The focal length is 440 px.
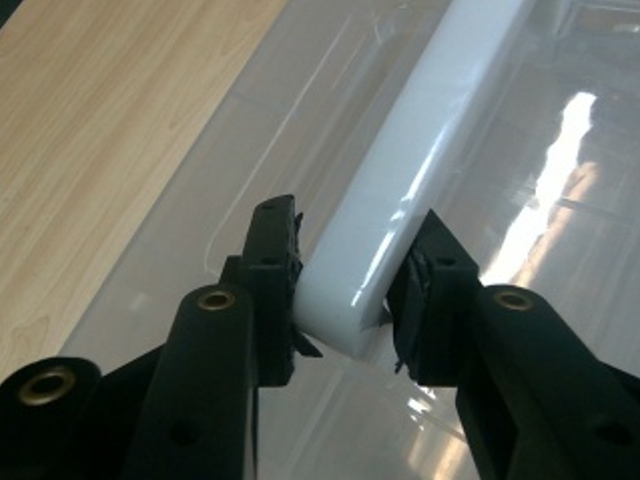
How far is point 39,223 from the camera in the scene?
333 mm

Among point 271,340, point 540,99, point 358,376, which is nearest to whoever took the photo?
point 271,340

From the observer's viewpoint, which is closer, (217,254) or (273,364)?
(273,364)

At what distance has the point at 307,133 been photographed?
1.134ft

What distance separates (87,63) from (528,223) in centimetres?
38.0

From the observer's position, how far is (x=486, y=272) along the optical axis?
322mm

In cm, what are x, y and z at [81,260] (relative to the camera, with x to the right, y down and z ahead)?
(-18.3, 1.5, 32.8)

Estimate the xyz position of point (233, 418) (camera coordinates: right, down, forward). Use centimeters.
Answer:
(-1.1, 2.2, 5.3)

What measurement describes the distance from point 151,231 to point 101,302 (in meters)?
0.064

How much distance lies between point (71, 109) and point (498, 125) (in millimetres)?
345

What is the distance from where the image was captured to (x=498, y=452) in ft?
0.228

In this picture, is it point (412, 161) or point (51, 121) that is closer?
point (412, 161)

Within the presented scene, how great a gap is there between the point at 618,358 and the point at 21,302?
439mm

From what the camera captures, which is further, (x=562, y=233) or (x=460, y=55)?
(x=562, y=233)

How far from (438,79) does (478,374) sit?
65 mm

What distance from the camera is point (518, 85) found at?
349mm

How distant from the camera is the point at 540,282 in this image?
1.050 feet

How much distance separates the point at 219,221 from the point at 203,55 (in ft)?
0.476

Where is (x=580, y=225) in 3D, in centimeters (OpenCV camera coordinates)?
(19.4, -1.1, 32.8)

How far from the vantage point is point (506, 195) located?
1.088 ft

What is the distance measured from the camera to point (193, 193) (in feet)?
1.107

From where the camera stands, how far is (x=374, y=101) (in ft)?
1.149

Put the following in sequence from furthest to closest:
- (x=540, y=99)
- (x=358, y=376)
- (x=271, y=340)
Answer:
(x=540, y=99) → (x=358, y=376) → (x=271, y=340)
